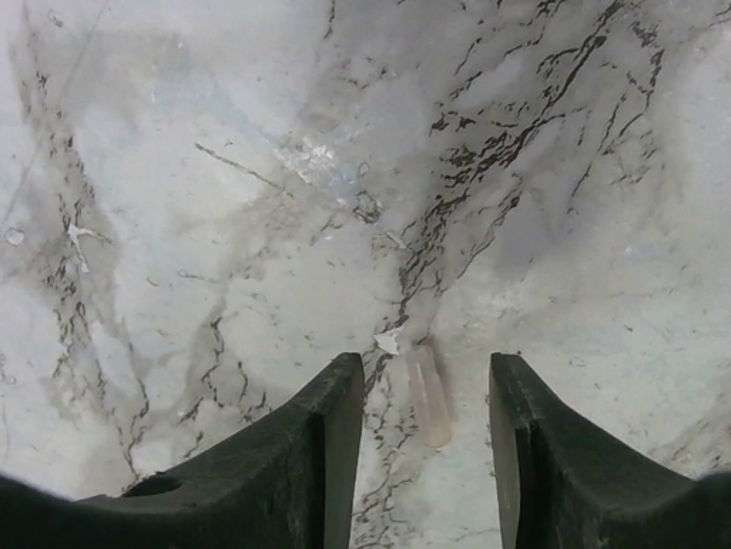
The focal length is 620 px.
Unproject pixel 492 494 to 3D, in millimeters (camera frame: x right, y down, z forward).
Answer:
(44, 76, 208)

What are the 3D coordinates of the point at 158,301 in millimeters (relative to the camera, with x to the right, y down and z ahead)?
(-59, 8, 191)

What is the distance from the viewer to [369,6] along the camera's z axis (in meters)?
0.135

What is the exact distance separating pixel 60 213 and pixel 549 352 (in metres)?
0.140

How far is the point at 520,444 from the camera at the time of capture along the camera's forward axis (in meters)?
0.090

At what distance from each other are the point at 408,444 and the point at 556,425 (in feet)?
0.376

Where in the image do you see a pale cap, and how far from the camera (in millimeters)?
(429, 398), 189 millimeters

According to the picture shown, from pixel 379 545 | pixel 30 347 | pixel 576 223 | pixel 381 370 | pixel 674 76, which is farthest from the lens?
pixel 379 545

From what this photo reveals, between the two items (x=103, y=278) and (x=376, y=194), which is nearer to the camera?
(x=376, y=194)

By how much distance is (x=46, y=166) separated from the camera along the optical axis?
6.85 inches

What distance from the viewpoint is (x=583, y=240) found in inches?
5.96

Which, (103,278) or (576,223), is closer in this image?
(576,223)

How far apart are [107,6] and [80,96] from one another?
2.4 centimetres

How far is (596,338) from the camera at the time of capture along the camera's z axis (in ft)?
0.544

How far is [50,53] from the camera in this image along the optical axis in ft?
0.514

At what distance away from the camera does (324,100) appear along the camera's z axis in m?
0.148

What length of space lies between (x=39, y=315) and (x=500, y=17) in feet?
0.532

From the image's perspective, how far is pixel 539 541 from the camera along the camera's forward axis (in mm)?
75
